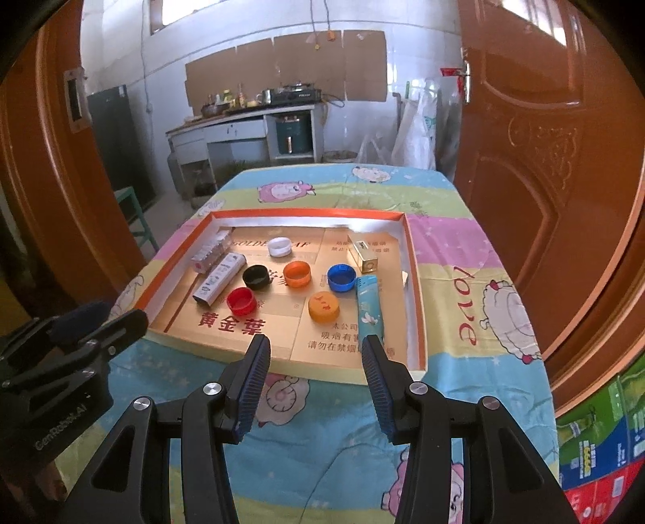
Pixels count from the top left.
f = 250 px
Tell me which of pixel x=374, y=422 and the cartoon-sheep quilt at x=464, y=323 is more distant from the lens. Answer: cartoon-sheep quilt at x=464, y=323
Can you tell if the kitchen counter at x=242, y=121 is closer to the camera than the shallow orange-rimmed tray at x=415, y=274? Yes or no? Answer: no
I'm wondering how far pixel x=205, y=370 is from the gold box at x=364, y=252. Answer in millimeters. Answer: 206
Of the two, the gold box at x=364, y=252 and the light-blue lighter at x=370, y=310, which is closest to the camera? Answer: light-blue lighter
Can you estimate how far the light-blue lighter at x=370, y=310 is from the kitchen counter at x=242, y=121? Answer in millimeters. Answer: 1712
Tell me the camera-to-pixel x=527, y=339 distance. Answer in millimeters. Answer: 192
